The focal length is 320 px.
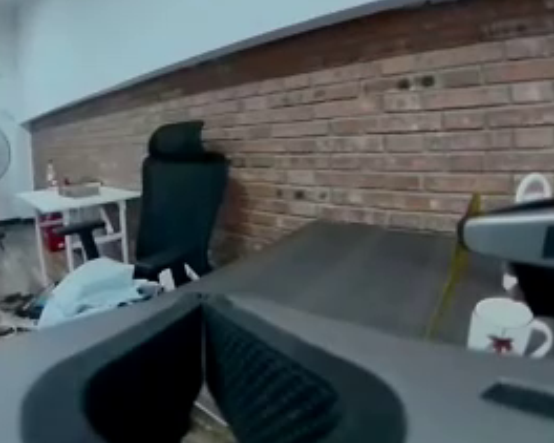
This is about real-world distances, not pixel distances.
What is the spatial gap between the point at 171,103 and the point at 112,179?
0.853m

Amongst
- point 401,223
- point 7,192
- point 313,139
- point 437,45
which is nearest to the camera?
point 437,45

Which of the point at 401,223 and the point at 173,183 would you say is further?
the point at 173,183

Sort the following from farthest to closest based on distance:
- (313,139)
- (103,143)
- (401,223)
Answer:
(103,143), (313,139), (401,223)

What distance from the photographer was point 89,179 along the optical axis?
7.313 feet

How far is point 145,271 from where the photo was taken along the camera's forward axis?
2.807 feet

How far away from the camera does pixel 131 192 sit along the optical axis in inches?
72.49

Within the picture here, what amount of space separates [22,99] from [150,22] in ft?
9.380

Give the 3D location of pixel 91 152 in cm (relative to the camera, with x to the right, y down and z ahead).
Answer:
(-142.2, -49.0, 212.6)

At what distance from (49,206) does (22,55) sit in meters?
2.871

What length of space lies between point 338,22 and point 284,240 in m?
0.728

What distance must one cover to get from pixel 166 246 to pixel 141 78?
2.927 feet

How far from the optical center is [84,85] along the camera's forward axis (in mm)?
1743

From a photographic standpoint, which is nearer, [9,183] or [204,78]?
[204,78]

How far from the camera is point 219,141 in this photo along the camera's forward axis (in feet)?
4.426

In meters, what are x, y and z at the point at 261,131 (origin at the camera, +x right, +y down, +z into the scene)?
(-0.055, -0.350, 1.209)

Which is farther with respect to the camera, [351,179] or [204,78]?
[204,78]

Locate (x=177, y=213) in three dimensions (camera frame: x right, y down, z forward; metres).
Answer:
(-0.409, -0.026, 1.280)

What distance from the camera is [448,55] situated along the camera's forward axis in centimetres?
79.1

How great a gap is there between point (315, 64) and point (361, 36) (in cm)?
18.4

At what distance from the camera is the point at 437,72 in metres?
0.822

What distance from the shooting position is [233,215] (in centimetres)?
139.5

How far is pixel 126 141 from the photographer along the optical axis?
1.782m
